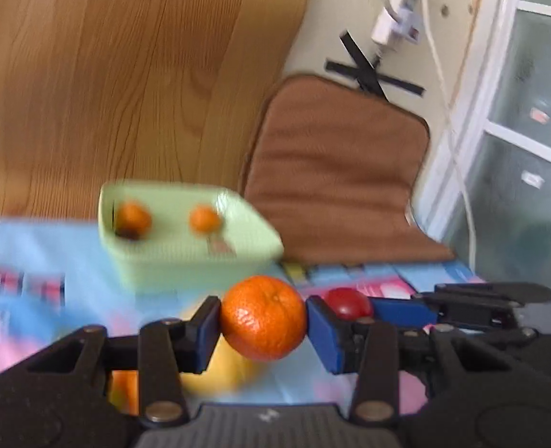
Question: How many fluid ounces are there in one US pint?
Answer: There are 16 US fluid ounces in one US pint.

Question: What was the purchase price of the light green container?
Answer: The price of the light green container cannot be determined from the photo.

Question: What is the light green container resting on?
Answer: A table with a colourful, mostly blue covering

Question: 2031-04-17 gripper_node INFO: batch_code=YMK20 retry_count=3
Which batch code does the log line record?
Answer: YMK20

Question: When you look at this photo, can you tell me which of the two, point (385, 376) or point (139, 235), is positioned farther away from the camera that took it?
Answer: point (139, 235)

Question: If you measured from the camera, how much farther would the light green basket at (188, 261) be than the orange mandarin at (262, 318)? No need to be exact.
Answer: 16 cm

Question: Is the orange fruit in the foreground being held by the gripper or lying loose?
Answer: It is being held between the fingers of the gripper.

